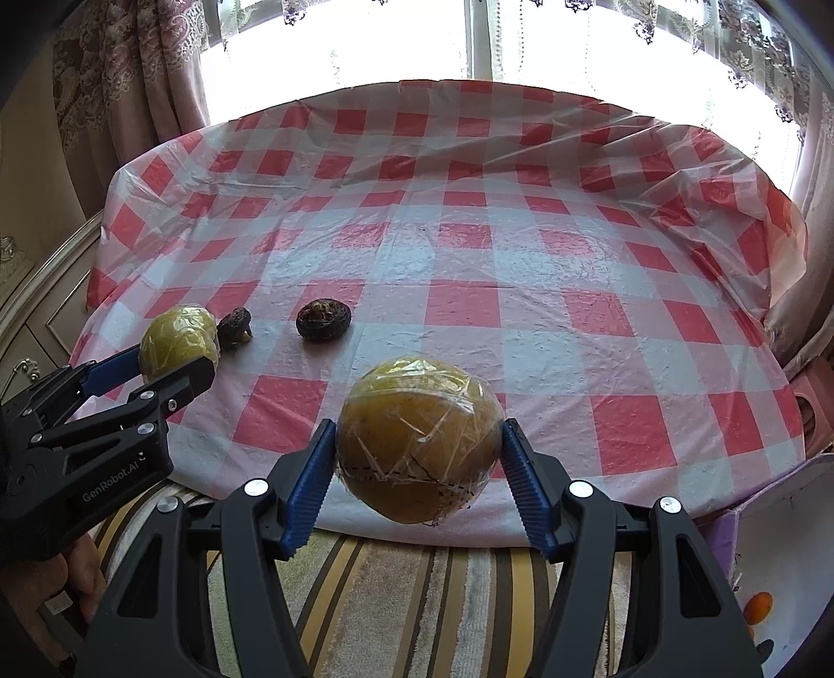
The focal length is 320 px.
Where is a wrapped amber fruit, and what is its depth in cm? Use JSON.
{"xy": [417, 438], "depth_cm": 9.3}
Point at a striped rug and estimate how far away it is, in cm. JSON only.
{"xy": [407, 600], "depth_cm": 10.7}
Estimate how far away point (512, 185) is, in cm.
43.1
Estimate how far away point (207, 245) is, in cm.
37.9
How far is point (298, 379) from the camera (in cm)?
20.9
